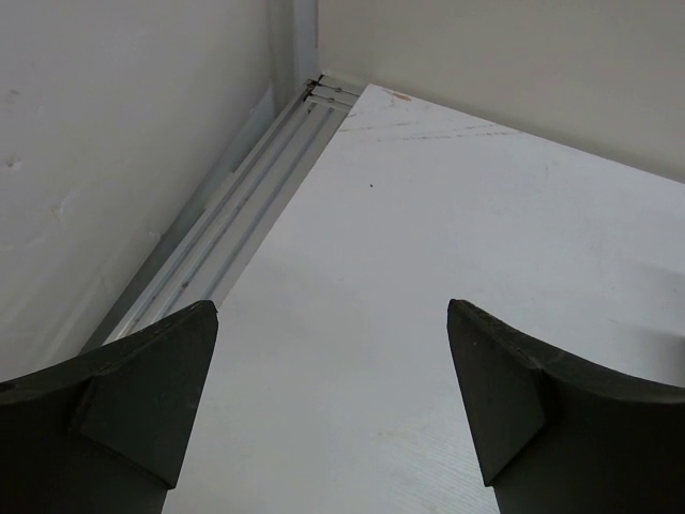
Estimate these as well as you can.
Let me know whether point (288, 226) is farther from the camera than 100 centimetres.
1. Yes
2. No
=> 2
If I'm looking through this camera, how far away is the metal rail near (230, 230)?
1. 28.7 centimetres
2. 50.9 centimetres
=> 2
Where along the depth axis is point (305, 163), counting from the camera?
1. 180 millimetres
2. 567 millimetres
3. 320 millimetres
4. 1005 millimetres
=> 2
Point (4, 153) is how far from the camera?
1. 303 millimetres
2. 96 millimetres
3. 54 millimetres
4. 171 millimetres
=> 1
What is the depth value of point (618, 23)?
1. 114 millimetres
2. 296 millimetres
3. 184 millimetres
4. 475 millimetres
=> 4
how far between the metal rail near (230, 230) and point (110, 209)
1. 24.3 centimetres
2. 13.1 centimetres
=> 2
